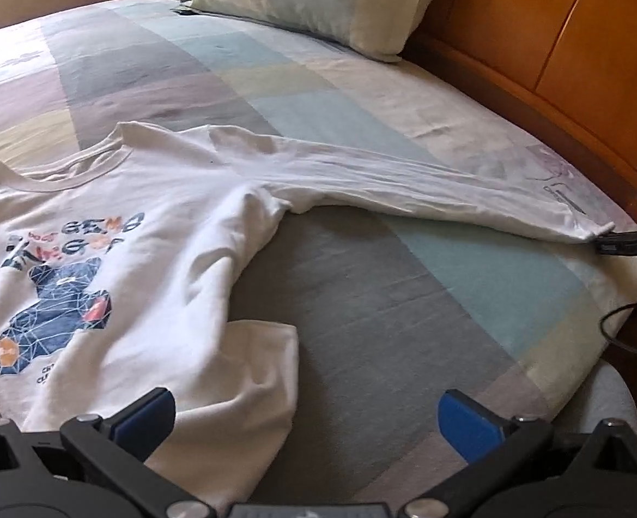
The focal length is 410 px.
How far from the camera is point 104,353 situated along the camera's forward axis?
21.1 cm

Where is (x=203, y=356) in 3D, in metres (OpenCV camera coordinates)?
(-0.058, 0.048, 0.195)

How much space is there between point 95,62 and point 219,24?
1.164ft

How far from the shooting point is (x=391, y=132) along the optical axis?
0.557 metres

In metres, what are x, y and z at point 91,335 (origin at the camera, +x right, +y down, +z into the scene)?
(-0.135, 0.043, 0.213)

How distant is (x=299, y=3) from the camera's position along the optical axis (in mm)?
786

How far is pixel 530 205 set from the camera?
1.580 feet

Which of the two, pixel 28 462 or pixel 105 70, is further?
pixel 105 70

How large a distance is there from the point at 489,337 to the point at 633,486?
294 mm

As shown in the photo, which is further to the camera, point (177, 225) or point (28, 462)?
point (177, 225)

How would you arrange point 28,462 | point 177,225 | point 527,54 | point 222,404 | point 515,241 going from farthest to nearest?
point 527,54, point 515,241, point 177,225, point 222,404, point 28,462

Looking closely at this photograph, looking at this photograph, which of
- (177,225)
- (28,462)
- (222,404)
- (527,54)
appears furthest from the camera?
(527,54)

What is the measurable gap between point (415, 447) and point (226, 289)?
0.537 feet

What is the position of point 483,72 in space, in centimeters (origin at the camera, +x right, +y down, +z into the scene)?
(33.5, -38.6, 72.2)

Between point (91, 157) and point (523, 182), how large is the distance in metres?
0.570

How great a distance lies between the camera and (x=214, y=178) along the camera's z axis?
40.4 cm

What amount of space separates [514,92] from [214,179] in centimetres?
61.6

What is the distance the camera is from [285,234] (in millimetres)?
370

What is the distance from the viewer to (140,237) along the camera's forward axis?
306 millimetres

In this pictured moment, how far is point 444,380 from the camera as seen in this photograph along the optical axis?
292 mm

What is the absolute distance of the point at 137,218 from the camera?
0.344m

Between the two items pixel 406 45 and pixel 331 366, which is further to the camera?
pixel 406 45

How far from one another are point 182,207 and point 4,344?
19.8 cm
